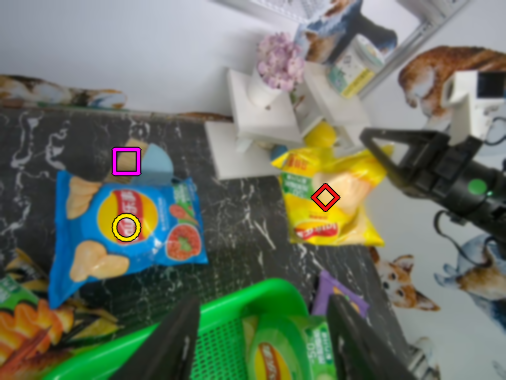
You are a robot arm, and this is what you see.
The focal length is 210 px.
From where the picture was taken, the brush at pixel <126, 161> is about 414 mm away.
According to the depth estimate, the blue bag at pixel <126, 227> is 308 mm from the camera.
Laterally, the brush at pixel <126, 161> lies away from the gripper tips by 270 mm to the left.
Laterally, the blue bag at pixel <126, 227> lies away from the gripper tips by 201 mm to the left.
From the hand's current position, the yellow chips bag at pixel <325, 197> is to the right.
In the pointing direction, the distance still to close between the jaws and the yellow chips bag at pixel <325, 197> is 189 mm.
